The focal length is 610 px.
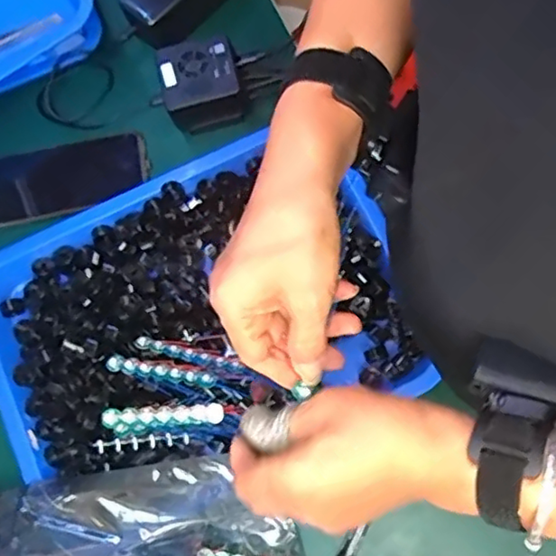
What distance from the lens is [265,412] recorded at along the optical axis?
1.206 feet

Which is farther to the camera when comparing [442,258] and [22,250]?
[22,250]

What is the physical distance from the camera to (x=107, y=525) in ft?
1.68

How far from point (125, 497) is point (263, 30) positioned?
0.48m

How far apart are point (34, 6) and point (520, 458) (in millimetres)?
751

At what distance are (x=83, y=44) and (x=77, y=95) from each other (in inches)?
2.01

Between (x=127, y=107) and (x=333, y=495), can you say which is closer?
(x=333, y=495)

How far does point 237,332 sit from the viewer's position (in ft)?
1.12

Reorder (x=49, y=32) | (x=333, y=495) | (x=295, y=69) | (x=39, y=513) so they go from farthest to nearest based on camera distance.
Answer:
(x=49, y=32), (x=39, y=513), (x=295, y=69), (x=333, y=495)

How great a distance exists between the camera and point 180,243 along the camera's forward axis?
1.958 ft

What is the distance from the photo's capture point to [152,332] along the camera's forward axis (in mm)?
568

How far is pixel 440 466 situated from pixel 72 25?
57.6 centimetres

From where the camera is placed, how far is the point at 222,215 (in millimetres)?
599

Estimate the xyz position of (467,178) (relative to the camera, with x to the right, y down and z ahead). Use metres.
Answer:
(0.093, -0.048, 0.289)

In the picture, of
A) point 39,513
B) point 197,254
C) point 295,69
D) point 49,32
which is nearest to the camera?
point 295,69

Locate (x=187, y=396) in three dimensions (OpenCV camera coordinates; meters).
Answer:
(-0.074, 0.102, 0.527)

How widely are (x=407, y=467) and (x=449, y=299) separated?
0.324ft

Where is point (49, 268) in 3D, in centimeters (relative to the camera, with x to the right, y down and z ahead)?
(-21.3, -0.7, 61.9)

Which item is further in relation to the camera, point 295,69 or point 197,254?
point 197,254

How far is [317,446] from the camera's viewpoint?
0.31 metres

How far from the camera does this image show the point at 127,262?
2.007ft

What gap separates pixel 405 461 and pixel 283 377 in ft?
0.32

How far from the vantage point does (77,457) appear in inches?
21.61
